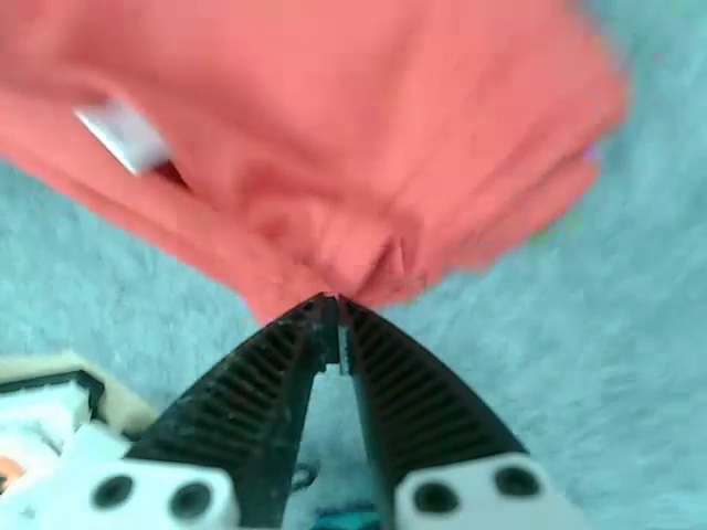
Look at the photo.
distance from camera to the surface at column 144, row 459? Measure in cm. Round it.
The camera is 8 cm from the surface at column 144, row 459.
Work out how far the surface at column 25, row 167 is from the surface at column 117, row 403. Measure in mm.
approx 131 mm
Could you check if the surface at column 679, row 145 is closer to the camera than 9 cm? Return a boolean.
False
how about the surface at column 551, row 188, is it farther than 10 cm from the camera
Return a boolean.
True
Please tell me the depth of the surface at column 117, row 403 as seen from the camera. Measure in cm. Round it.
That's 26 cm.
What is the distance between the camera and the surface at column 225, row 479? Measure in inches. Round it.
It's roughly 3 in from the lens.
